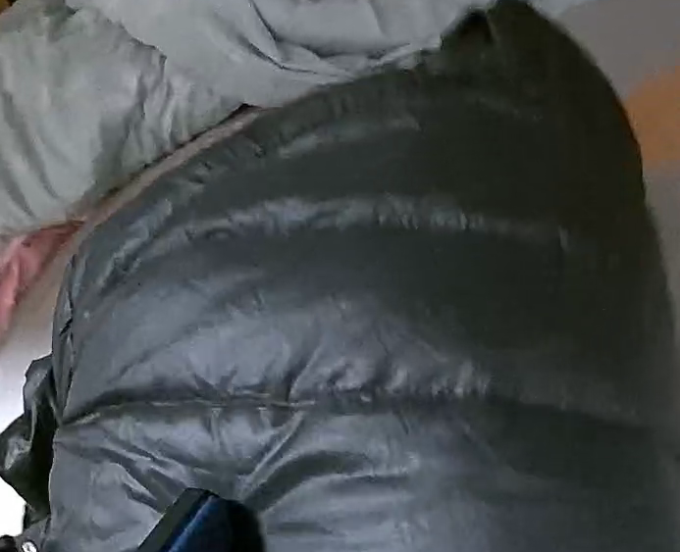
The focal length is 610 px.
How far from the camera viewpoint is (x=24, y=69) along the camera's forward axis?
0.79 metres

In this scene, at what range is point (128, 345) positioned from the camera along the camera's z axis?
0.14 meters

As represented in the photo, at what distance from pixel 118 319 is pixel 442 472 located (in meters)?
0.09

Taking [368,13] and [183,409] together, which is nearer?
[183,409]

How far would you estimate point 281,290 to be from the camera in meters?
0.12

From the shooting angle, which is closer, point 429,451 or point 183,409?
point 429,451

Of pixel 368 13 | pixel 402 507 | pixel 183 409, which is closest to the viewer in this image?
pixel 402 507

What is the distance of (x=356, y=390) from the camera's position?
11.0 centimetres

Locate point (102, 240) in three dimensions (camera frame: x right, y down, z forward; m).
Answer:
(-0.075, -0.012, 0.178)

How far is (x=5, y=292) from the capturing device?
29.58 inches

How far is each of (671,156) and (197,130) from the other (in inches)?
24.73

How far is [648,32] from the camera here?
39.5cm

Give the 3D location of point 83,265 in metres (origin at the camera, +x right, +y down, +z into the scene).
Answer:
(-0.083, -0.005, 0.181)

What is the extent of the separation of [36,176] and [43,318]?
0.798ft

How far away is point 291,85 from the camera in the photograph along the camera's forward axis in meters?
0.58

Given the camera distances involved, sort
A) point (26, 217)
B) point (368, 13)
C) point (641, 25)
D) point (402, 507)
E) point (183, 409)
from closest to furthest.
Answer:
point (402, 507), point (183, 409), point (641, 25), point (368, 13), point (26, 217)

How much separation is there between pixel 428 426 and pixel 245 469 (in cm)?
3.9

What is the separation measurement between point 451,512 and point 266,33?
545 millimetres

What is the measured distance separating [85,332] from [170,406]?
0.05m

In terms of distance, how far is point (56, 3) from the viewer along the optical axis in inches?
32.10

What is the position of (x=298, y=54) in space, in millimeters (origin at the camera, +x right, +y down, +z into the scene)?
(-47, -212, 556)

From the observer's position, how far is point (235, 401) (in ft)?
0.40

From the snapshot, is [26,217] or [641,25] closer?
[641,25]
